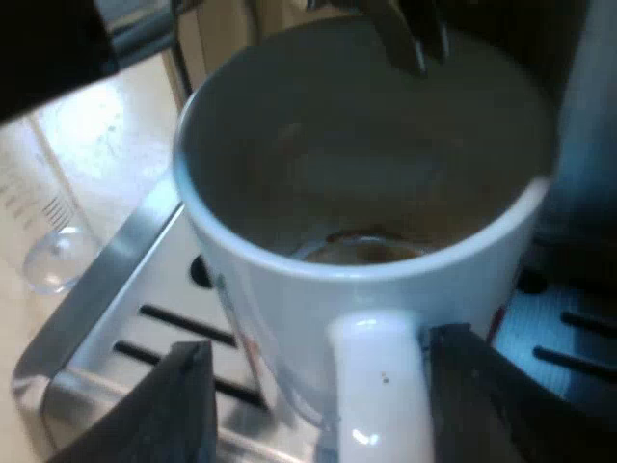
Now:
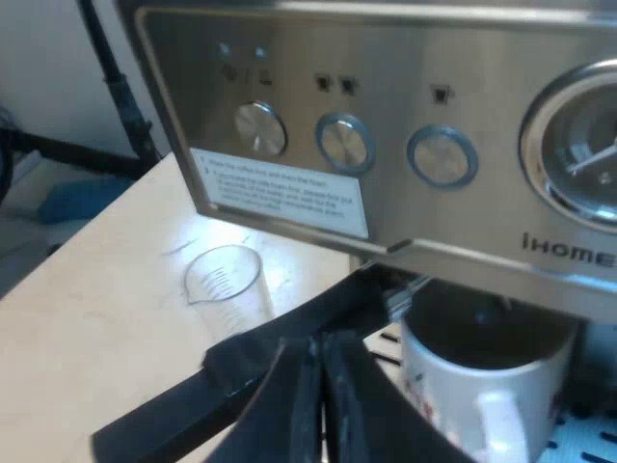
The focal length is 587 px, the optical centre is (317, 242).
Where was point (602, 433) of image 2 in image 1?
[563, 314]
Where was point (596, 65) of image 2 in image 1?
out of view
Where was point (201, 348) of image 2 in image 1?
out of view
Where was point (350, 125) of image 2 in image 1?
out of view
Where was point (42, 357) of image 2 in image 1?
out of view
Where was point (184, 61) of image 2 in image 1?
out of view
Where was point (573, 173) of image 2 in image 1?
out of view
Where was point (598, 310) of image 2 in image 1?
out of view
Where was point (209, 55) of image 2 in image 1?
out of view
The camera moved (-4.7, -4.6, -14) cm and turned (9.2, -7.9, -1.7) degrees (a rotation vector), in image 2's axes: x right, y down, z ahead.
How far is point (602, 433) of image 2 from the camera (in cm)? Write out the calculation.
Same point in image 1: (563, 314)
Lens distortion: small
Without the rotation = (563, 314) rotated by (-9.2, 7.9, 1.7) degrees = (672, 431)
Parallax in x = 672 - 602 = 70 px
Pixels from centre = 672 - 317 = 355 px
Depth = (focal length * move right - pixels from centre * move ahead) / parallax = (587 * (-4.7) - 355 * (-14)) / 70 = (-2758.9 - (-4970)) / 70 = 2211.1 / 70 = 31.6 cm
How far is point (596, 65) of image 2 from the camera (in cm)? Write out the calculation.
Same point in image 1: out of view, so can't triangulate
Depth by eye ≈ 12.6 cm
